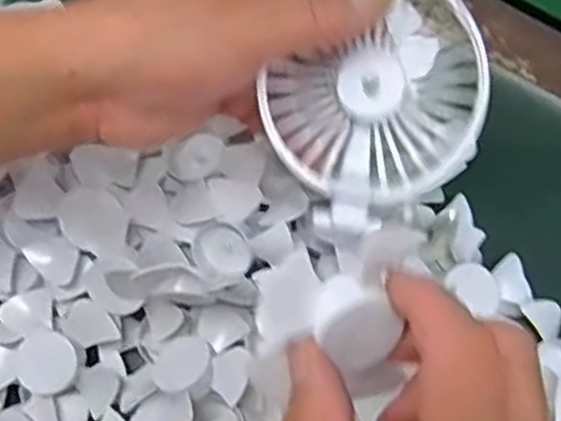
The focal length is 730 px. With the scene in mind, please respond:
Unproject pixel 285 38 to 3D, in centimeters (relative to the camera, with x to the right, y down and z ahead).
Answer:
(0.2, -6.3, 27.2)

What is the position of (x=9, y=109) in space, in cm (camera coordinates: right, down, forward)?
(-9.9, -3.6, 27.6)

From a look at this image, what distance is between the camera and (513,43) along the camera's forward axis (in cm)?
42.4

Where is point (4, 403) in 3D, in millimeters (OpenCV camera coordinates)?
(-141, 99, 377)

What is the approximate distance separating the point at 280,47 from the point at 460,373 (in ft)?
0.463

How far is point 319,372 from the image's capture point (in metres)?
0.222

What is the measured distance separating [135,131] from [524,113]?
0.766ft

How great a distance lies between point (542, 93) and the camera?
0.413m

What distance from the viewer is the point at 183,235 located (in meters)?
0.384

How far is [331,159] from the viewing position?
1.060ft

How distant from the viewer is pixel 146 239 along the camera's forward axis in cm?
38.2

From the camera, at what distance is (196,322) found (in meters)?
0.379

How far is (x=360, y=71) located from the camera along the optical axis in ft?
1.002

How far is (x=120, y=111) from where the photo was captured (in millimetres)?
278
